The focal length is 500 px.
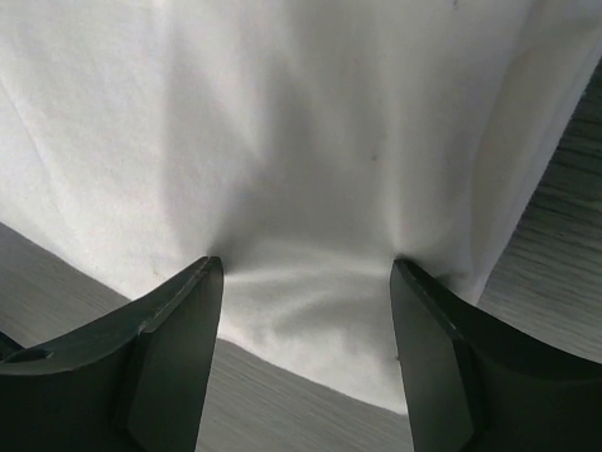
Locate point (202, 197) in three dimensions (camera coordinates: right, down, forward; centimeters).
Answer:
(-3.2, -1.0, 16.5)

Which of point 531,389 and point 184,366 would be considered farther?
point 184,366

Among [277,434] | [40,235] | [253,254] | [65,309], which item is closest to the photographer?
[253,254]

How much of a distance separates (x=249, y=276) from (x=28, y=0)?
119 millimetres

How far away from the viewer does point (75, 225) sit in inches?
8.36

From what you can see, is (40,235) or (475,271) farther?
(40,235)

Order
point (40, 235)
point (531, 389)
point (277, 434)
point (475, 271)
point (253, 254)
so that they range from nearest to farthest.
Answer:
1. point (531, 389)
2. point (475, 271)
3. point (253, 254)
4. point (40, 235)
5. point (277, 434)

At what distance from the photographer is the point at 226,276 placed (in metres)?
0.18

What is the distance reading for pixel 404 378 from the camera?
129 millimetres

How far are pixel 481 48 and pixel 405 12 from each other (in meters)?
0.02

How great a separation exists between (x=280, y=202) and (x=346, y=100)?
3.9cm

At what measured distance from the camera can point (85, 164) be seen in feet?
0.63

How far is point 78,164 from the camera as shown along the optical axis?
0.633 feet

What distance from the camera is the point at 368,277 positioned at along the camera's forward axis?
15.0cm

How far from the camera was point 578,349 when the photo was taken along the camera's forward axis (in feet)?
0.46

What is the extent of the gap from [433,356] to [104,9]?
0.447 ft

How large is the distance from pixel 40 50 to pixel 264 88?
0.10 metres

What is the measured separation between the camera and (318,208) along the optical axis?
5.70 inches

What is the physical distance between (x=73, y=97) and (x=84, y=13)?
0.106 feet

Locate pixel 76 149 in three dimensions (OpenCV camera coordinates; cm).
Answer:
(-8.5, -2.9, 18.9)

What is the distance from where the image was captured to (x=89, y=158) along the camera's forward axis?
18.8 centimetres

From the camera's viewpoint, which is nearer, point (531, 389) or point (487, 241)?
point (531, 389)

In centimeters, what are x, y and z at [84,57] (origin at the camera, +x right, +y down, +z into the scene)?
(-7.2, -5.6, 16.4)
